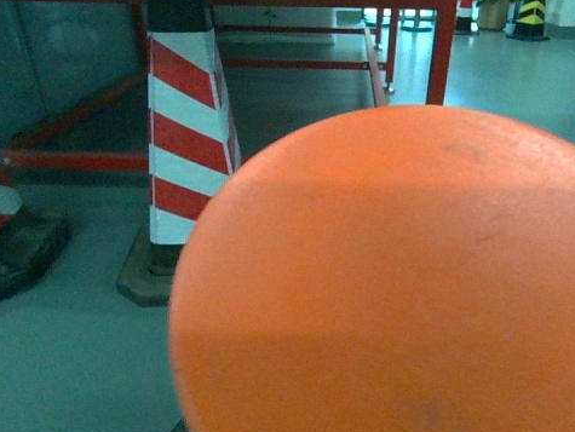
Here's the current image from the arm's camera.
Prompt: Range to the spot at <246, 332>?
Response: 0.07 metres

Prompt: In this picture, how far from the camera is the spot at <352, 270>?
Response: 0.07 metres

Prompt: Estimate the camera's range to the spot at <154, 272>.
Response: 1.08 metres

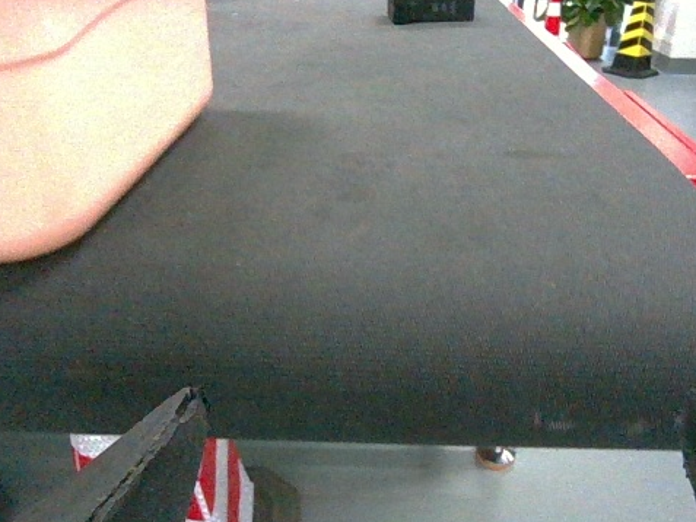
Prompt: Range to the spot at <108, 196>?
Response: 0.32 metres

Prompt: In this picture, how far from the camera is the spot at <196, 56>?
Response: 0.45 metres

Prompt: Estimate the camera's range to the spot at <416, 12>.
Response: 0.95 metres

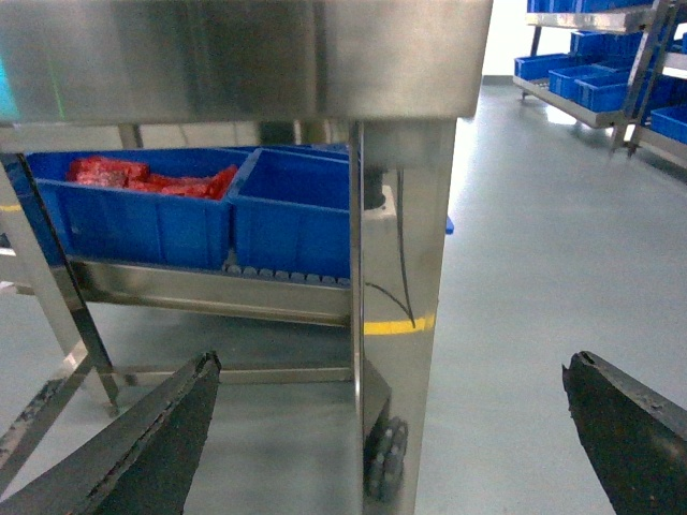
Prompt: Range to the spot at <656, 445>?
Response: 0.07 metres

Prompt: In this picture, how far from the camera is the spot at <79, 486>?
Response: 0.06 metres

Prompt: Estimate the camera's range to the spot at <247, 171>.
Response: 1.00 metres

